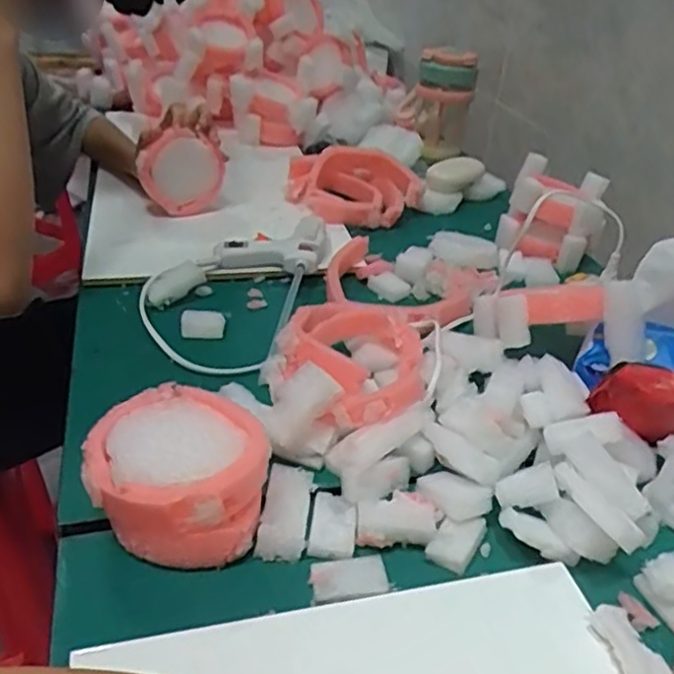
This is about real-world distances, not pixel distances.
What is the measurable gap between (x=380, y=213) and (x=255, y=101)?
0.336 meters

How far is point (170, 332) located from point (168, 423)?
198 mm

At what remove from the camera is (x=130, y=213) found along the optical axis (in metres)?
0.836

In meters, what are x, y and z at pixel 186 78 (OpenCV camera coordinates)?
(-0.228, -0.393, 1.036)

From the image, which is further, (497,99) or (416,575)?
(497,99)

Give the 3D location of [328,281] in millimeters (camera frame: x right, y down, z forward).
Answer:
(-9, -57, 693)

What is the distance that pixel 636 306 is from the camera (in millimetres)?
555

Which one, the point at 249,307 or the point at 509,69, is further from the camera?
the point at 509,69

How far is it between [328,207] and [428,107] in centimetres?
39.0

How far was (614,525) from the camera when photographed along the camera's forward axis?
0.417 meters

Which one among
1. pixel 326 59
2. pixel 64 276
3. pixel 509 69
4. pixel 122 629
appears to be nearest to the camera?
pixel 122 629

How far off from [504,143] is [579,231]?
650 millimetres

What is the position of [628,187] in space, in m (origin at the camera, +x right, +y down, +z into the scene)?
(0.417, -0.214, 0.975)

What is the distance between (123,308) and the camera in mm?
648

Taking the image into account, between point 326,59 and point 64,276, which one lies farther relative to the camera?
point 64,276

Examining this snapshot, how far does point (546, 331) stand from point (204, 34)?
640 mm

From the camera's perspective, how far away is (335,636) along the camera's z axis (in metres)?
0.397

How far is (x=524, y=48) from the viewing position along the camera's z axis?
1278 millimetres

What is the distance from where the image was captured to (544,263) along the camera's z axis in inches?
30.66

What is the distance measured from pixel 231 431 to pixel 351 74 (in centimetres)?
83.4

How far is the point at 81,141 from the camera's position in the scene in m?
0.911

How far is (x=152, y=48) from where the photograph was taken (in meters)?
1.123

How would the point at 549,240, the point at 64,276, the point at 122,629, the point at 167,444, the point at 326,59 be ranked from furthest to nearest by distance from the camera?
the point at 64,276, the point at 326,59, the point at 549,240, the point at 167,444, the point at 122,629
